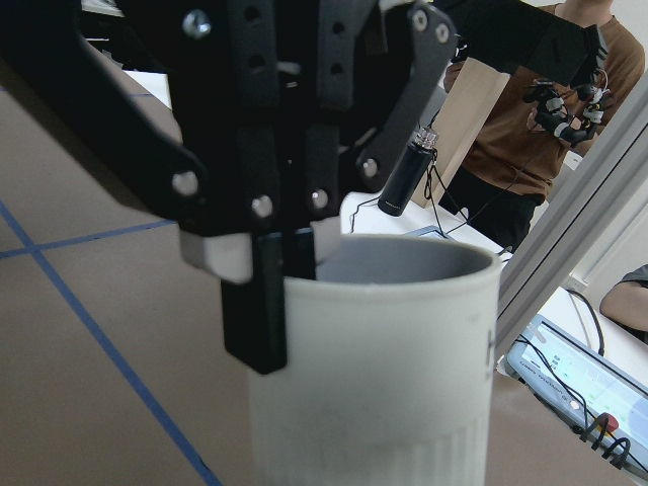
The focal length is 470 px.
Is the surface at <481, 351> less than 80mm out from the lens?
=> No.
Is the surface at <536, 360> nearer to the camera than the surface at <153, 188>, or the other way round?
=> surface at <153, 188>
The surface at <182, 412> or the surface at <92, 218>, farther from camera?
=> surface at <92, 218>
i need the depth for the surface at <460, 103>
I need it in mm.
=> 1195
